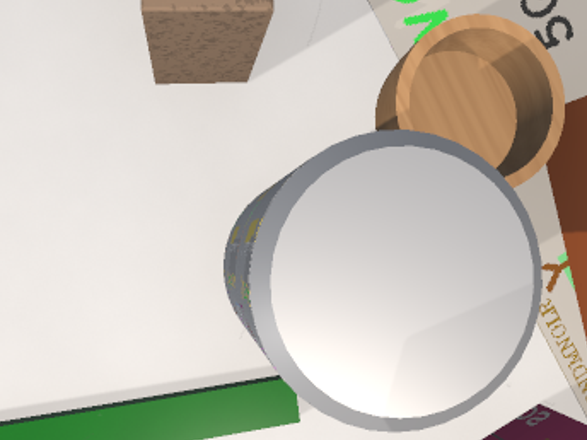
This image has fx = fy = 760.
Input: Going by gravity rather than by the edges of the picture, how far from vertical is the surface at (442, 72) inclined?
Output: 90 degrees
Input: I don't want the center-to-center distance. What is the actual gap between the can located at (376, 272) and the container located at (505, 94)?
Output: 13 mm
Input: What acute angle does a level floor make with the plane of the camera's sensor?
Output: 8 degrees
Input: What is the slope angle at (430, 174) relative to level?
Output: 0 degrees
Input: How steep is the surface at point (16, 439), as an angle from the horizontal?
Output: 0 degrees
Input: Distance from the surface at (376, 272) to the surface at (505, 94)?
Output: 152 mm
